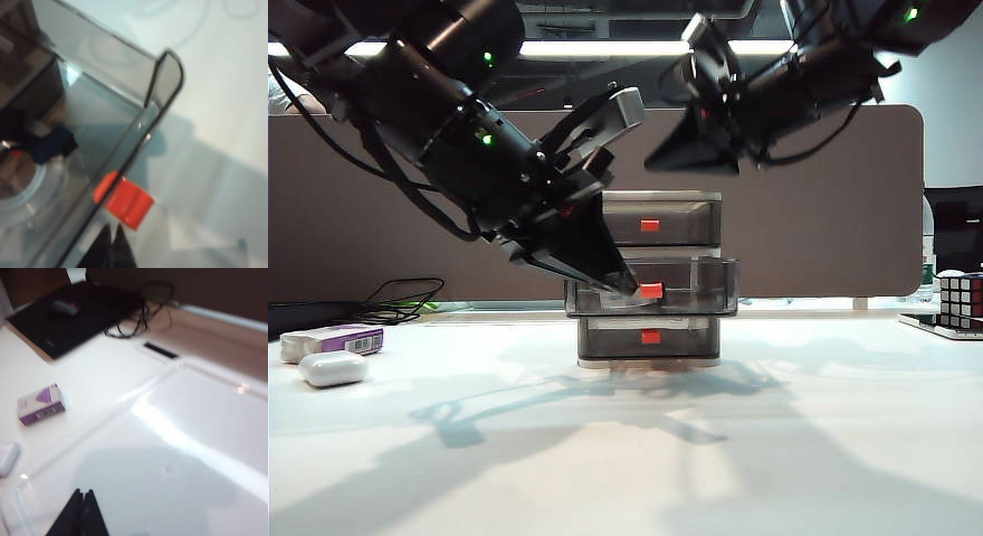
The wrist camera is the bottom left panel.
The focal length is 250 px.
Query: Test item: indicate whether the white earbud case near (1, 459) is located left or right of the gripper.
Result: Left.
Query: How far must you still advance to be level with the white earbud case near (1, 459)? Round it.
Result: 0.21 m.
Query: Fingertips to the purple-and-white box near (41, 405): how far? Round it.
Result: 0.35 m.
